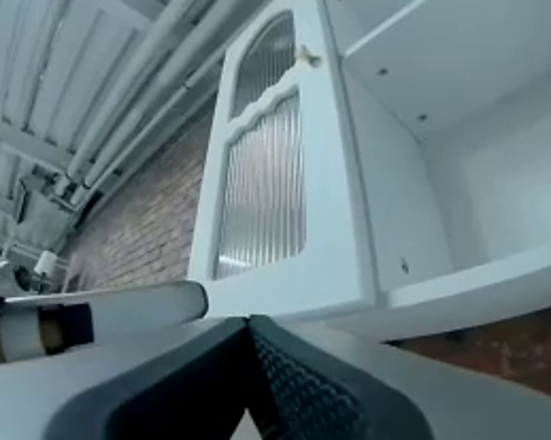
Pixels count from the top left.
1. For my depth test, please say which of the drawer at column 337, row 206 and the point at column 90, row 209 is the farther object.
drawer not found
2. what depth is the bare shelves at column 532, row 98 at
41.0 centimetres
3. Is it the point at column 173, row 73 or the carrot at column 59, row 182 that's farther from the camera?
no carrot in this image
